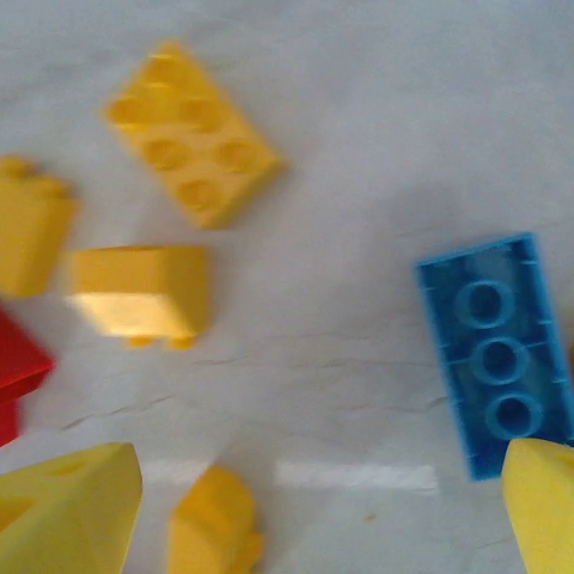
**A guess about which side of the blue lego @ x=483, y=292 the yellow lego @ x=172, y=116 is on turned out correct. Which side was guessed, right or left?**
left

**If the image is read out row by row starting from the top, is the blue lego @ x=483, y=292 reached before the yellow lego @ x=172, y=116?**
no

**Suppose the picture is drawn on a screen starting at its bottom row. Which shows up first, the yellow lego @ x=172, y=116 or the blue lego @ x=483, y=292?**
the blue lego

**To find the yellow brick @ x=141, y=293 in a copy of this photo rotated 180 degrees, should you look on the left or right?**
right

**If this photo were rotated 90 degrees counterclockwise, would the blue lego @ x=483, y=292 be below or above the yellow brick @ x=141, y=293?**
above

